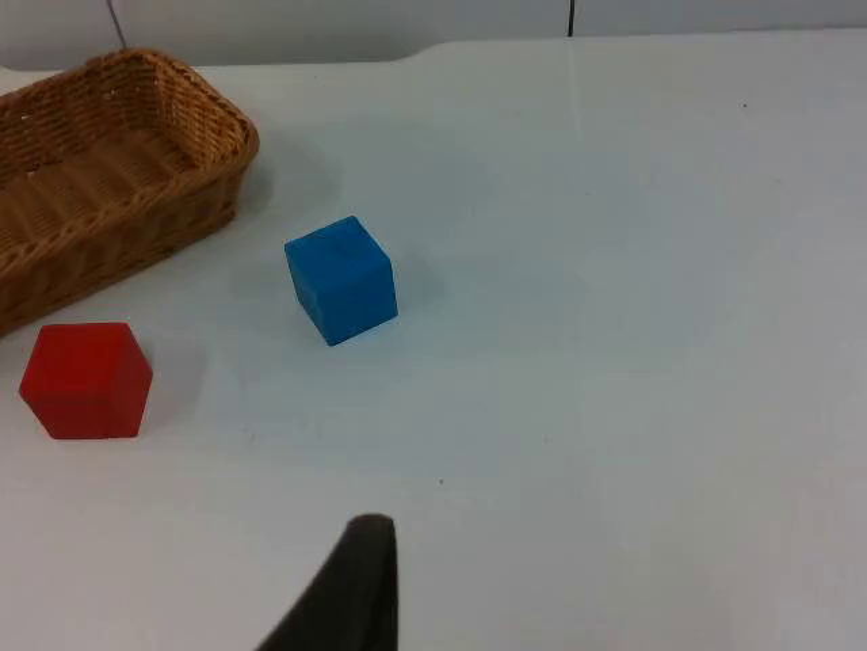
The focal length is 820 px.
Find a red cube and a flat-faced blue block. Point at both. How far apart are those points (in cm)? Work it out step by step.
Red cube: at (86, 383), depth: about 44.6 cm
Flat-faced blue block: at (339, 265), depth: about 49.3 cm
Difference across the image: about 14.7 cm
Depth difference = 49.3 - 44.6 = 4.7 cm
Straight-line distance = sqrt(difference across the image^2 + depth difference^2) = sqrt(14.7^2 + 4.7^2) = 15.4 cm
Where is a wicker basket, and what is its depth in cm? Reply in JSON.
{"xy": [125, 155], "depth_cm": 63.4}
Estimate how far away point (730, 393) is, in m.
0.475
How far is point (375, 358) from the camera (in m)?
0.507
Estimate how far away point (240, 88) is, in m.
0.711
